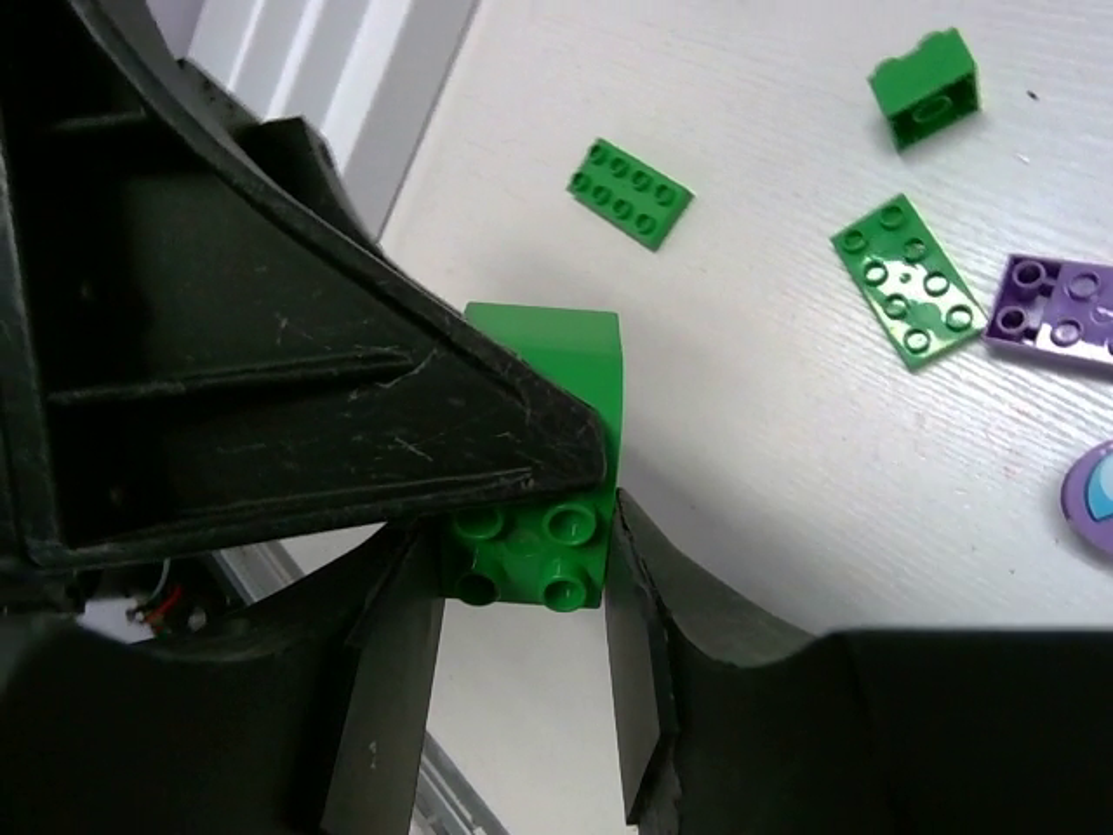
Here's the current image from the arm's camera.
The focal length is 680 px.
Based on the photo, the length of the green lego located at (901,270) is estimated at 6.3 cm.
